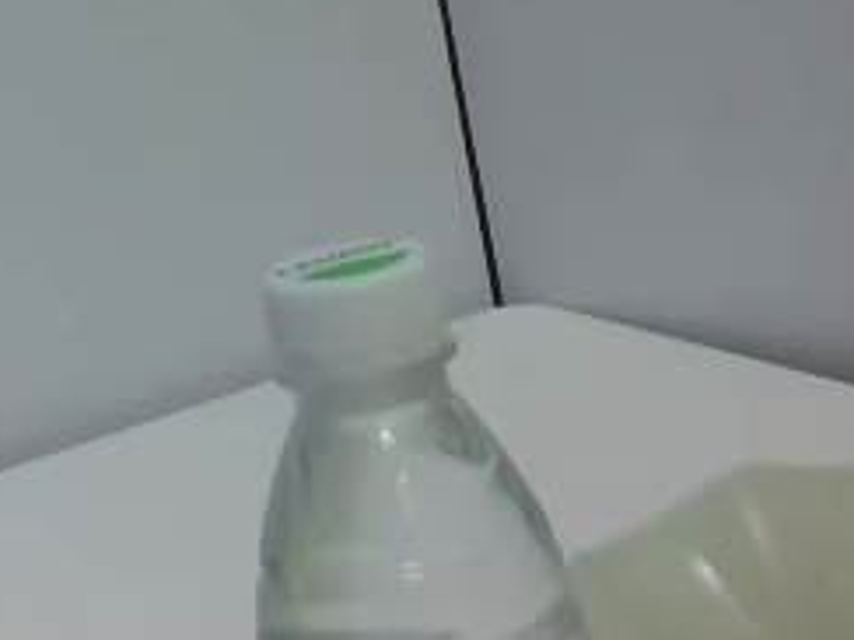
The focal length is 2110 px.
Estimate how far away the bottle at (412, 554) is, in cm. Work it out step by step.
True span ≈ 5.1 cm
Opposite edges: (262, 576), (549, 535)
Span in the image = √((549 - 262)² + (576 - 535)²) = 290 px
Distance = focal length · true span / span in the image = 2110 · 5.1 / 290 = 37.1 cm
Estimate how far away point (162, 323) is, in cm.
90.7
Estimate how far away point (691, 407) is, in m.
0.787
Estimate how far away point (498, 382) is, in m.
0.857
